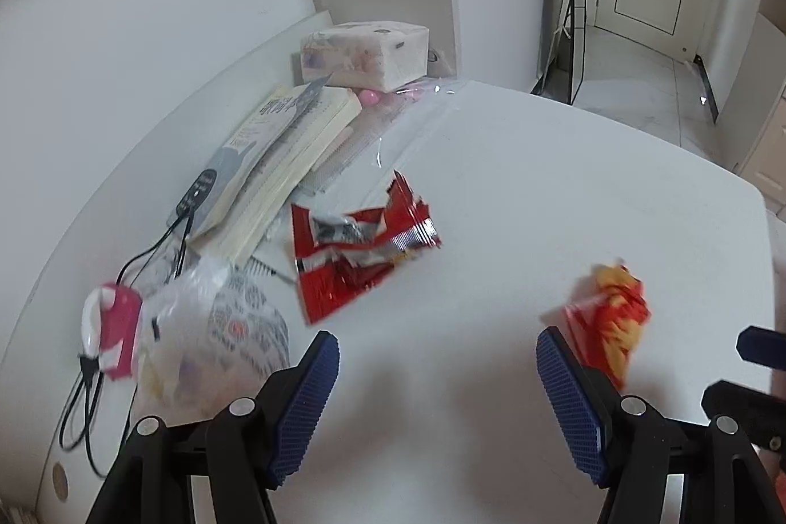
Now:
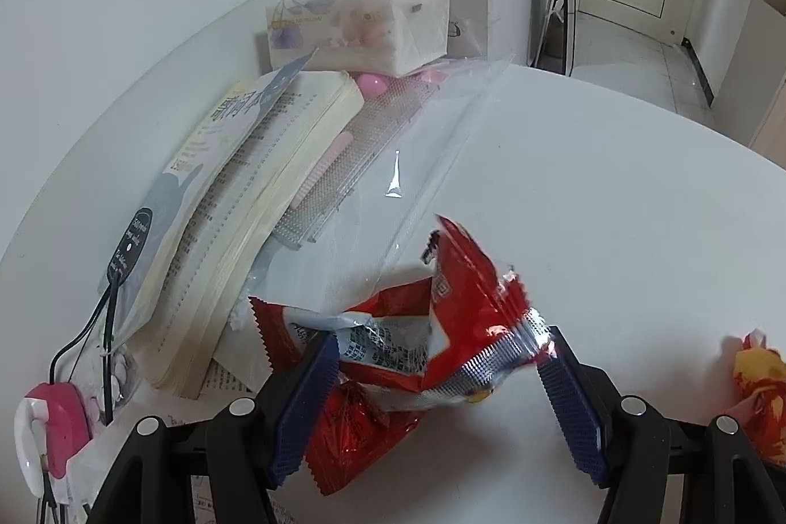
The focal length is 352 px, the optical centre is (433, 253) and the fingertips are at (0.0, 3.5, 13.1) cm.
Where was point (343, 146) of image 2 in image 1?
[346, 135]
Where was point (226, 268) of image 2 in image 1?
[267, 203]
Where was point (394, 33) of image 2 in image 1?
[383, 64]
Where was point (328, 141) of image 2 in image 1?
[337, 132]
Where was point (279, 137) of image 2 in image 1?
[307, 127]
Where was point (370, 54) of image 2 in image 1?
[368, 76]
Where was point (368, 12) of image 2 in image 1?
[367, 49]
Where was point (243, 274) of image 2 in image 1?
[277, 208]
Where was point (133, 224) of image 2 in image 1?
[199, 179]
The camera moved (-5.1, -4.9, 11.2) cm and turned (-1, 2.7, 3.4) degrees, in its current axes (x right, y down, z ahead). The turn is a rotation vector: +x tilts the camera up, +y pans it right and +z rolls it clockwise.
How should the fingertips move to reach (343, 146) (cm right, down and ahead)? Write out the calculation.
Same point in image 1: (346, 135)
Lens distortion: too large to triangulate
Estimated depth ≈ 20.5 cm
Right of the camera ≈ -5.6 cm
Down from the camera ≈ -6.6 cm
Offset = (right, down, depth) − fingertips = (-5.6, -6.6, 20.5) − (0.0, 3.5, 13.1) = (-5.6, -10.1, 7.4) cm
Between the fingers? no
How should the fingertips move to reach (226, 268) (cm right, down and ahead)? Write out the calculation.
Same point in image 1: (267, 203)
Lens distortion: too large to triangulate
Estimated depth ≈ 15.5 cm
Right of the camera ≈ -10.5 cm
Down from the camera ≈ 0.8 cm
Offset = (right, down, depth) − fingertips = (-10.5, 0.8, 15.5) − (0.0, 3.5, 13.1) = (-10.5, -2.7, 2.4) cm
Between the fingers? no
